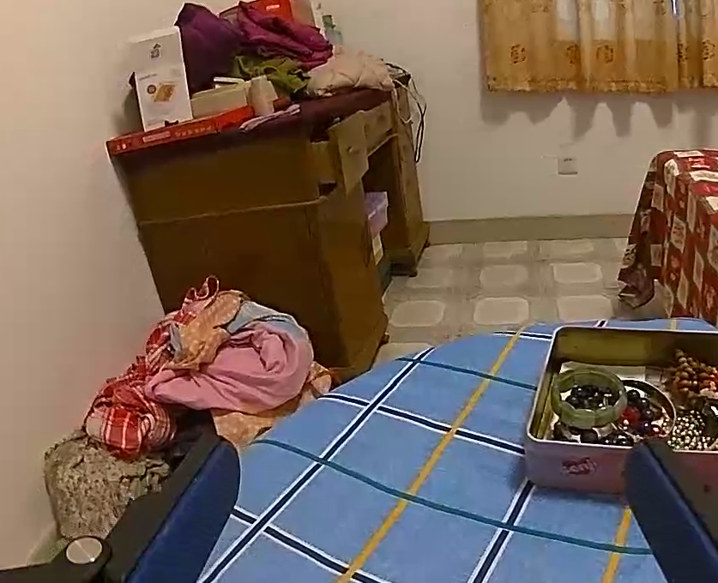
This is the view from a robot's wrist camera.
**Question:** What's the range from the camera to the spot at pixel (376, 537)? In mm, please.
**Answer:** 342 mm.

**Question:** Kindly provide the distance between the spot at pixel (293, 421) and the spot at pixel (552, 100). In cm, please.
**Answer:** That's roughly 200.2 cm.

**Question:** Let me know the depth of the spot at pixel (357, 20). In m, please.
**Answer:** Somewhere near 2.082 m.

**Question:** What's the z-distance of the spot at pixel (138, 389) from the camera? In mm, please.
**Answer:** Somewhere near 1190 mm.

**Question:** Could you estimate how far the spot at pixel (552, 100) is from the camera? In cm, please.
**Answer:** Depth: 201.8 cm.

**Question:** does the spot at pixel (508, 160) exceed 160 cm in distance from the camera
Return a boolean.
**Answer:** True

